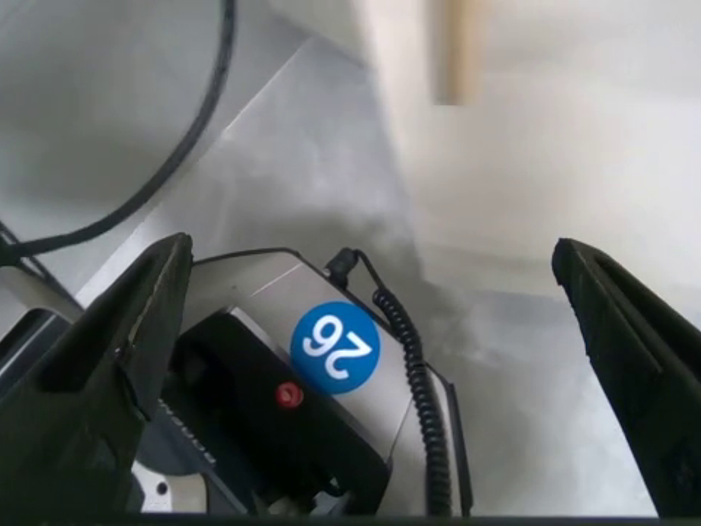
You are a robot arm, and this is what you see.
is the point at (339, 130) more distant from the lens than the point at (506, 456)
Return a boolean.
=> true
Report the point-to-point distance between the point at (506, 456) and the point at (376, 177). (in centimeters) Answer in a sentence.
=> Measured in 3D, the distance from the point at (506, 456) to the point at (376, 177) is 48.8 cm.
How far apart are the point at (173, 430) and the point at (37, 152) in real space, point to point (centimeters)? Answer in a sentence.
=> The Euclidean distance from the point at (173, 430) to the point at (37, 152) measures 52.1 cm.
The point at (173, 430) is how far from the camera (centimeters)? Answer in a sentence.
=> Along the camera's viewing axis, the point at (173, 430) is 36.3 cm out.
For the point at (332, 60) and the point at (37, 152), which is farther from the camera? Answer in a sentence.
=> Measured from the camera, the farther of the point at (332, 60) and the point at (37, 152) is the point at (332, 60).
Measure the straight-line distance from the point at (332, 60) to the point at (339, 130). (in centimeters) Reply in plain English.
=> Straight-line distance, the point at (332, 60) to the point at (339, 130): 14.5 cm.
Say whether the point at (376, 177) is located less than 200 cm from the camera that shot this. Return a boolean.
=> true
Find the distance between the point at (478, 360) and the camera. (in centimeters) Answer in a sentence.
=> Measured from the camera, the point at (478, 360) is 73.4 cm away.
